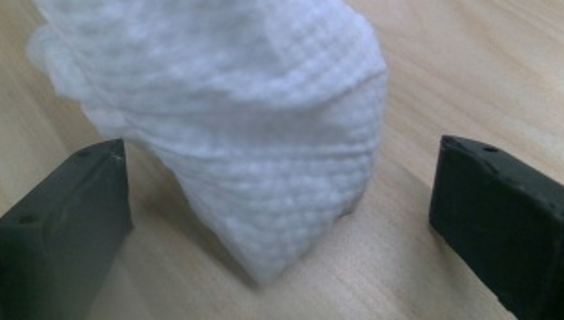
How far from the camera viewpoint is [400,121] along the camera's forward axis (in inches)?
4.80

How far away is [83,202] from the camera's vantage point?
0.067 m

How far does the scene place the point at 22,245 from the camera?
0.183 feet

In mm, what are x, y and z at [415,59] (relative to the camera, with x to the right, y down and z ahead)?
(43, -33, 133)

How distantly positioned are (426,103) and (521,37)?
0.047 m

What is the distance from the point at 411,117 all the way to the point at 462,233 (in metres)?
0.047

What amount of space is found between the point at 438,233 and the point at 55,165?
105mm

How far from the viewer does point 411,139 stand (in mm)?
120

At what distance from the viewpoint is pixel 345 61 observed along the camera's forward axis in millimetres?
80

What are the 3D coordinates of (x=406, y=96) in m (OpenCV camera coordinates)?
(0.038, -0.020, 0.126)

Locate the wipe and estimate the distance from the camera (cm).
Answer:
(225,101), 7.2 cm

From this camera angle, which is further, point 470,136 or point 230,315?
point 470,136

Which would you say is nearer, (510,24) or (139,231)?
(139,231)

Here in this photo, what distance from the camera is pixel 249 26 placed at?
0.069 metres

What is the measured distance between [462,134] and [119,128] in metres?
0.097

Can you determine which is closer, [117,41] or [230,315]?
[117,41]

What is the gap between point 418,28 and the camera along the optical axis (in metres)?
0.139

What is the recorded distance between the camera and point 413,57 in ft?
0.437
